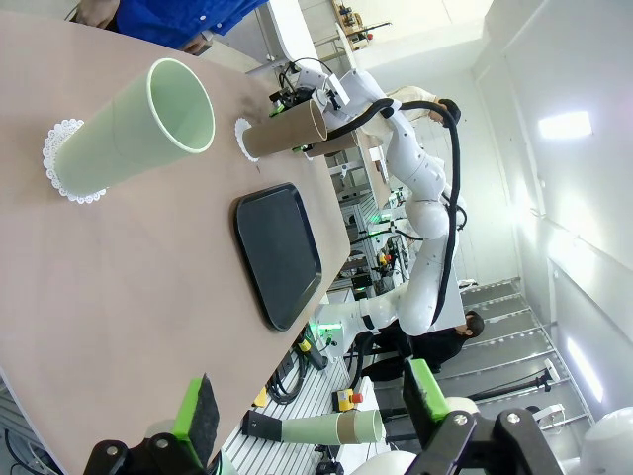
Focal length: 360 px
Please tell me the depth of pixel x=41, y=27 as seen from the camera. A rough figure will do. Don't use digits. Twenty-six centimetres.
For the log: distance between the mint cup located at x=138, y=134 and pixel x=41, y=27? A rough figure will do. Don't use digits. Twenty-four centimetres.
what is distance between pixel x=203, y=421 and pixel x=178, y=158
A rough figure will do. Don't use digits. Twenty-two centimetres.
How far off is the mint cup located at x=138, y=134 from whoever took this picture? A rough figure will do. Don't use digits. Twenty-four centimetres.
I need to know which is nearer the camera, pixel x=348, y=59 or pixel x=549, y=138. Pixel x=549, y=138.
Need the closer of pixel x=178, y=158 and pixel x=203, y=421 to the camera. Pixel x=203, y=421.
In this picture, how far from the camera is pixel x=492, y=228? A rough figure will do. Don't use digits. Four hundred fifty-seven centimetres.
